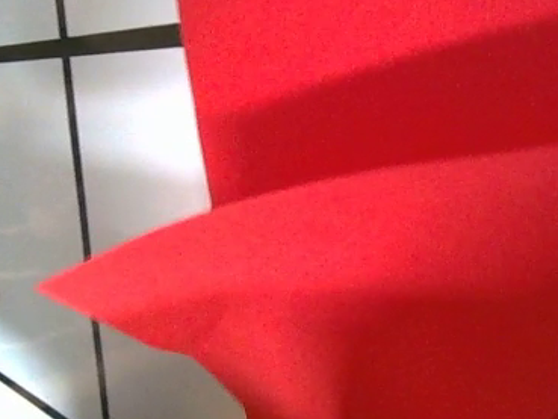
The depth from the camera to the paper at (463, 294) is 74 millimetres.
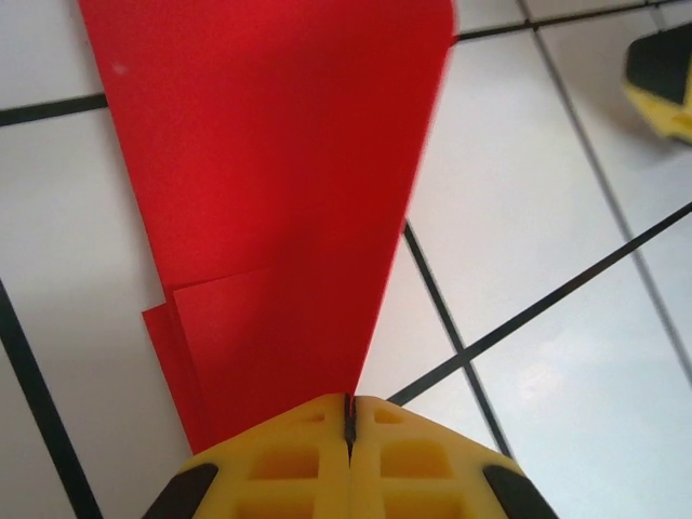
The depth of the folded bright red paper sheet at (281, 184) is 113 millimetres.
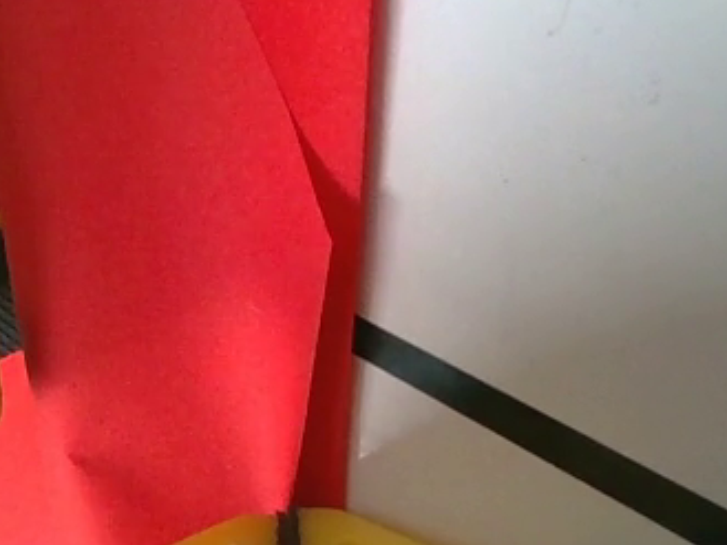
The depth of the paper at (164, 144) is 96 millimetres.
